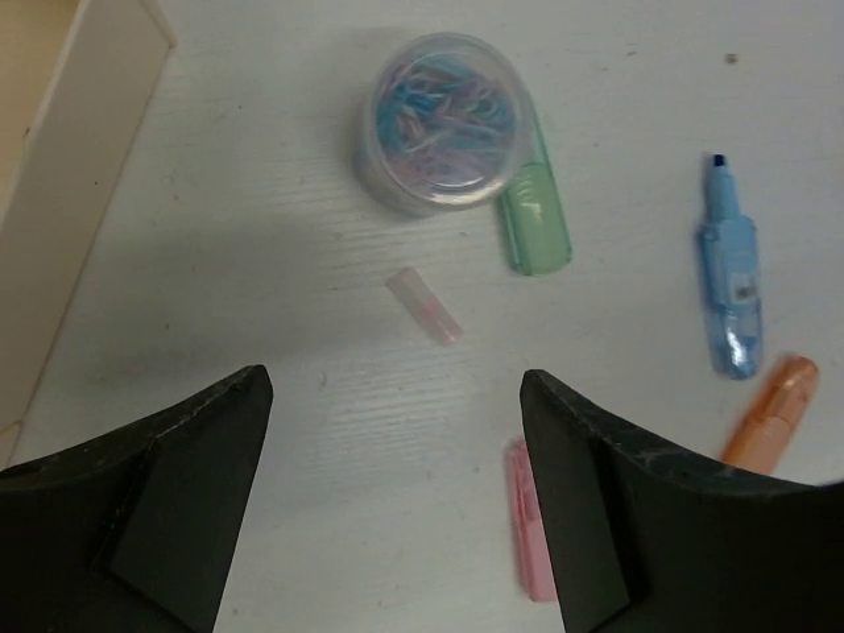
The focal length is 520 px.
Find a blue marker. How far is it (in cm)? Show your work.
Position in the image: (728, 282)
Edges: (717, 154), (742, 378)
Apparent size = √((742 - 717)² + (378 - 154)²) = 225 px
True size ≈ 11.7 cm
Depth = focal length × true size / apparent size = 520 × 11.7 / 225 = 27.0 cm
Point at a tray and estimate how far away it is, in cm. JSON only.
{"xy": [79, 119], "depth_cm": 15.4}
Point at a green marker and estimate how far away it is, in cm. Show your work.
Position in the image: (534, 212)
Edges: (498, 210), (558, 195)
Apparent size = √((558 - 498)² + (210 - 195)²) = 62 px
True size ≈ 2.7 cm
Depth = focal length × true size / apparent size = 520 × 2.7 / 62 = 22.6 cm
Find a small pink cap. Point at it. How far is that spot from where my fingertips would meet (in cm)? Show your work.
Where the fingertips would meet: at (393, 379), depth ≈ 14.9 cm
Small pink cap: at (425, 307), depth ≈ 23.8 cm
Forward = object depth - fingertip depth = 23.8 - 14.9 = 8.9 cm
Right of the fingertips ≈ 1.1 cm
Down from the fingertips ≈ -2.3 cm
Distance = √(forward² + right² + down²) = √(8.9² + 1.1² + (-2.3)²) = 9.3 cm
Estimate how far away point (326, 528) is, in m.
0.244
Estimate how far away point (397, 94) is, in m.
0.177
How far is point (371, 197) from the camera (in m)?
0.226
